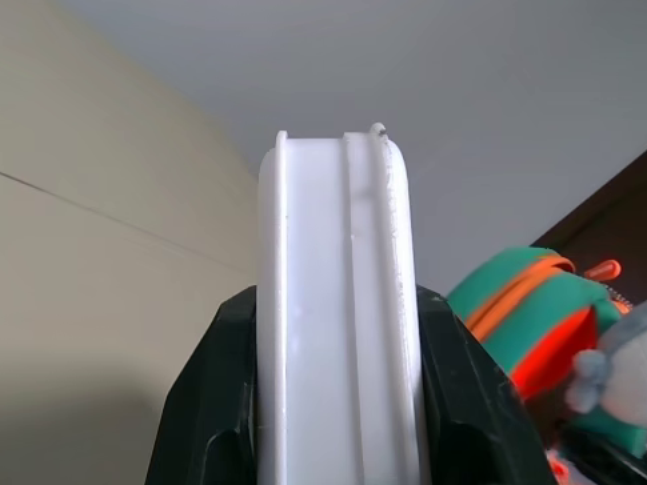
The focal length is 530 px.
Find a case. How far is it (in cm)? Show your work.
Location: (331, 228)
Edges: (258, 326), (416, 316)
Span in pixels = √((416 - 258)² + (326 - 316)²) = 158 px
Actual span ≈ 2.7 cm
Distance from the camera = focal length × actual span / span in pixels = 530 × 2.7 / 158 = 9.1 cm
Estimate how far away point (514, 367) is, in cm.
34.2
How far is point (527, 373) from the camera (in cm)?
34.8
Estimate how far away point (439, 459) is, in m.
0.079
